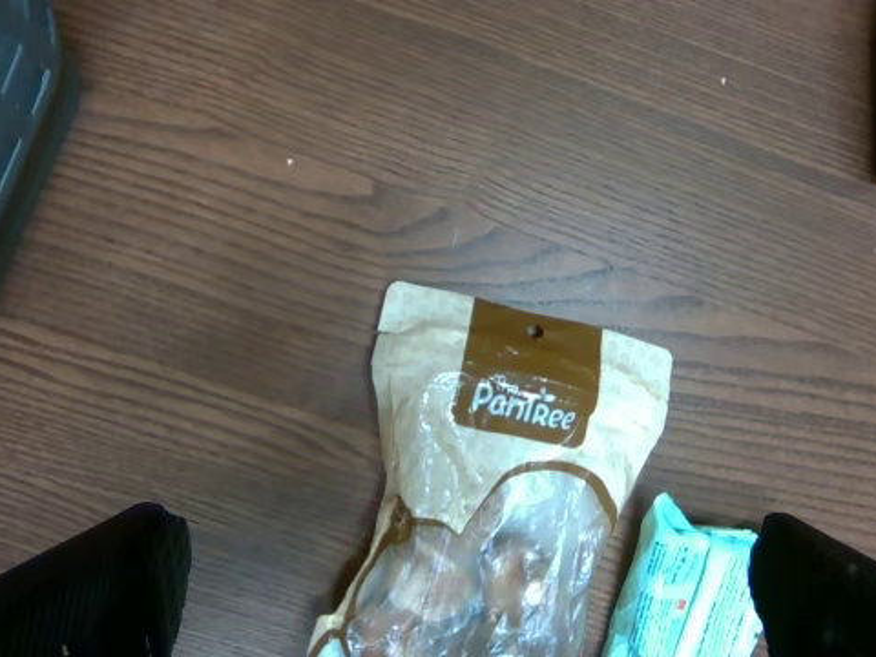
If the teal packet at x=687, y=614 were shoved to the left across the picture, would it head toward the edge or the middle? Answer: the middle
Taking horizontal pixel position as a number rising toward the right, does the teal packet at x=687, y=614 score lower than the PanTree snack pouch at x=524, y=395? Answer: no
